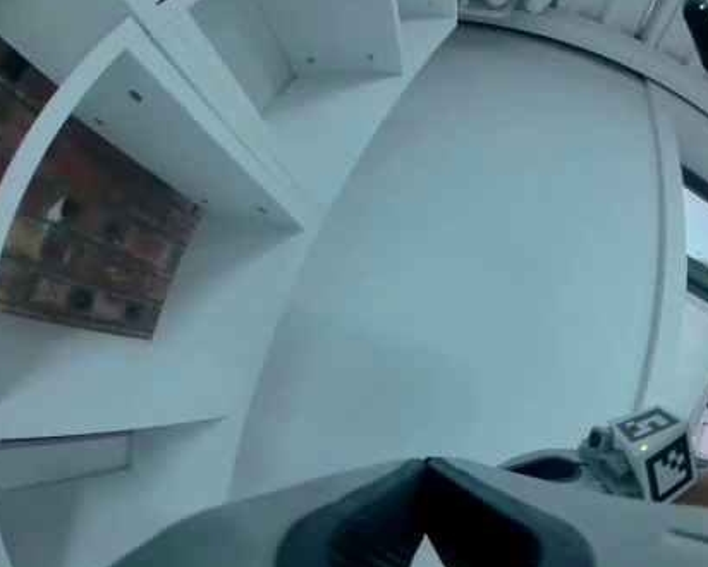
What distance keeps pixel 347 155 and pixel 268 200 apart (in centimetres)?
15.9

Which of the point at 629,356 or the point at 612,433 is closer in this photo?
the point at 612,433

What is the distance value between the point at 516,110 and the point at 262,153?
90.4 centimetres

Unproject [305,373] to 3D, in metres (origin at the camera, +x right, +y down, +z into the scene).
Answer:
(-0.132, 0.226, 0.654)

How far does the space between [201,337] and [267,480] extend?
519 millimetres

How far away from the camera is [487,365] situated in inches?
20.13

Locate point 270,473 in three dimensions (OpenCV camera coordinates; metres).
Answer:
(-0.257, 0.496, 0.603)

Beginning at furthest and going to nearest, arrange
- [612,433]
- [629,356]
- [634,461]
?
1. [629,356]
2. [612,433]
3. [634,461]

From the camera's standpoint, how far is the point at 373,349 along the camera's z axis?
613 mm

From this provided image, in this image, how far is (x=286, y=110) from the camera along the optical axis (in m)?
0.466

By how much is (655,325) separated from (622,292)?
0.133m

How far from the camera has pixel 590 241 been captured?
514mm

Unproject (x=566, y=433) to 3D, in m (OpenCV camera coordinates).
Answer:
(0.472, 0.335, 0.392)

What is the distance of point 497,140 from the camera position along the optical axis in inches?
27.49

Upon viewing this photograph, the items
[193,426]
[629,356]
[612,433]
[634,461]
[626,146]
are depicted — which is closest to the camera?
[634,461]

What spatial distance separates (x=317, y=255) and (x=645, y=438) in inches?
29.94

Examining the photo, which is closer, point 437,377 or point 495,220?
point 437,377

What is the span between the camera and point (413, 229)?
0.681 meters

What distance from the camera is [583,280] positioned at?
0.491 metres

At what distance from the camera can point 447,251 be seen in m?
0.630

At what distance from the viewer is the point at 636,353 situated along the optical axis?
0.383 metres

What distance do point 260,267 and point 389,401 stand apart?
414 millimetres

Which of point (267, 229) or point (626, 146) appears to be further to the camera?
point (626, 146)
